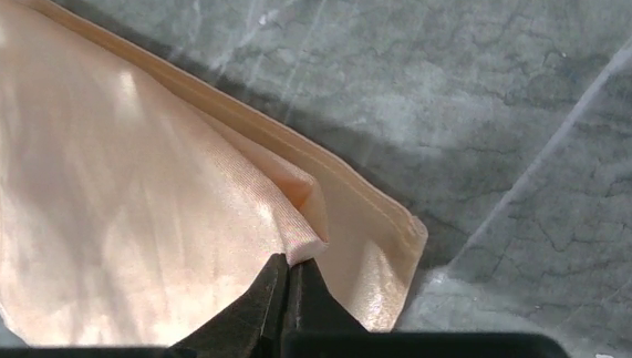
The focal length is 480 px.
Work out whether the spot at pixel (279, 273) or the spot at pixel (350, 111) is the more distant one.
The spot at pixel (350, 111).
Please determine whether the spot at pixel (539, 227) is closer to the camera than the spot at pixel (391, 211).
Yes.
Tell me the distance from the viewpoint to the spot at pixel (396, 303). Give it in millimeters.
About 163 mm.
What's the range from the camera to the spot at pixel (485, 319), in millimeters?
About 149 mm.
